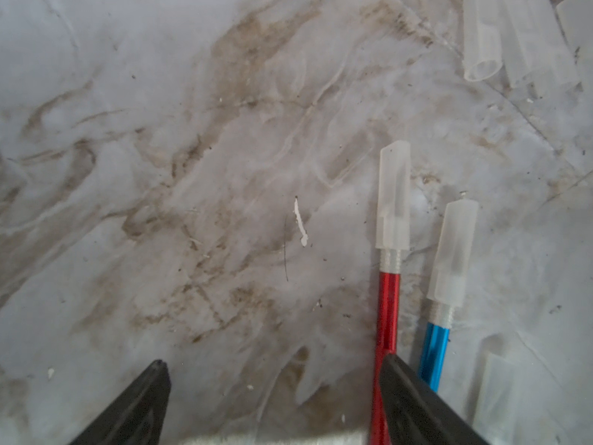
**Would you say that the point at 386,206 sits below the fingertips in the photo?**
No.

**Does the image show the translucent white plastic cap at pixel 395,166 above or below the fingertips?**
The translucent white plastic cap at pixel 395,166 appears above the fingertips in the image.

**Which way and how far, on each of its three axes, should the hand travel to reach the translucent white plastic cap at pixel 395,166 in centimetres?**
Roughly 5.4 cm right, 6.1 cm up and 4.6 cm forward.

